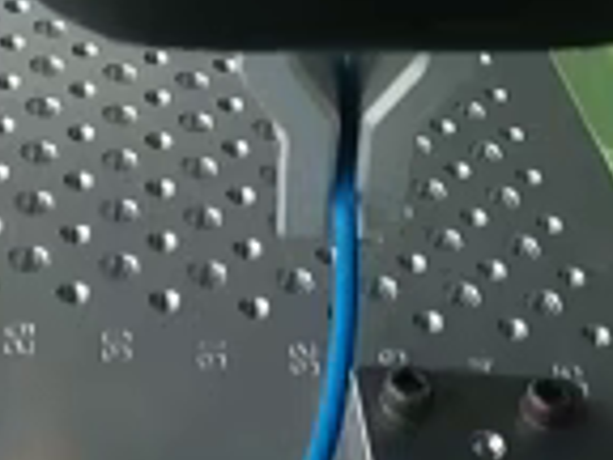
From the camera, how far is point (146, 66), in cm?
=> Estimated at 35.2 cm.
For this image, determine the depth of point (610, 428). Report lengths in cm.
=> Around 27.6 cm.
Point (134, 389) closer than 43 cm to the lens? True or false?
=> true
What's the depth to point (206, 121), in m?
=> 0.339 m from the camera.
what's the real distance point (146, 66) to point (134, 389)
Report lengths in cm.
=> They're about 12.2 cm apart.
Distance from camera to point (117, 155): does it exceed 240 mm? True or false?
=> true
